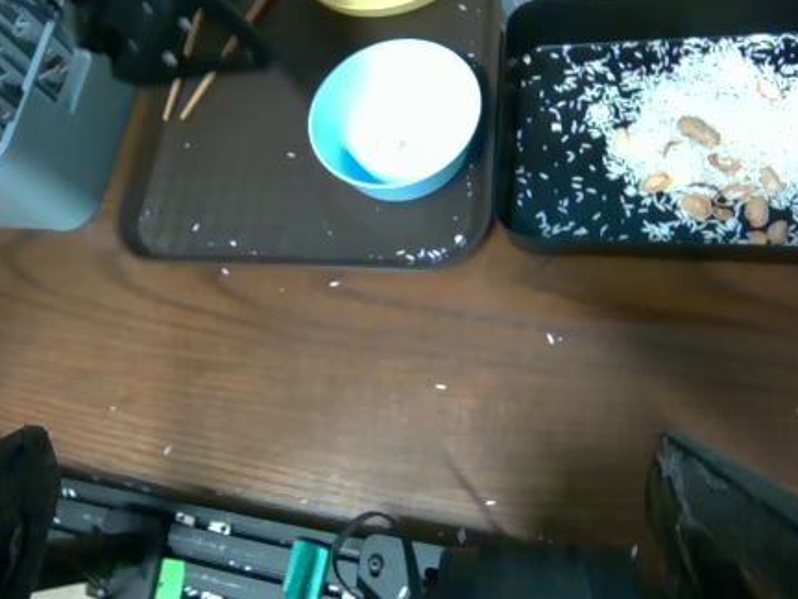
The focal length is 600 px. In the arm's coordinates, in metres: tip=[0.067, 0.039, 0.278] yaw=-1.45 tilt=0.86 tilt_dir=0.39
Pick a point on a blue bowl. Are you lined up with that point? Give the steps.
Blue bowl: pixel (396, 102)
Going straight down, the gripper lands at: (487, 505)
Offset right in the picture: about -0.044 m
Offset up in the picture: about 0.281 m
Picture right, in the arm's axes = (cos(yaw), sin(yaw)) = (cos(-1.45), sin(-1.45)) = (0.121, -0.993)
Picture up, in the arm's axes = (-sin(yaw), cos(yaw)) = (0.993, 0.121)
Move = offset right * picture right + offset up * picture up = -0.044 * (0.121, -0.993) + 0.281 * (0.993, 0.121) = (0.274, 0.078) m
New position = tip + move = (0.067, 0.039) + (0.274, 0.078) = (0.341, 0.117) m
Distance to move = sqrt(0.274^2 + 0.078^2) = 0.285 m
Lined up (within 0.02 m)? 0.285 >= 0.02, so no
